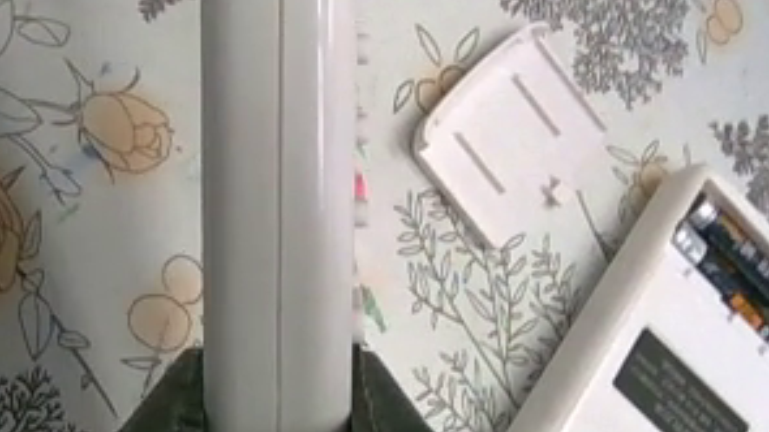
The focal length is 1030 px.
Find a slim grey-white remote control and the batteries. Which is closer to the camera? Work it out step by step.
Slim grey-white remote control: at (282, 76), depth ~ 10.5 cm
Batteries: at (731, 279), depth ~ 24.4 cm
Compare the depths: 10.5 < 24.4
Closer to the camera: slim grey-white remote control
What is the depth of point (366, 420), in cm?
11.4
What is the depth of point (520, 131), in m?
0.242
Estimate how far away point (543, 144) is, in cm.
24.4
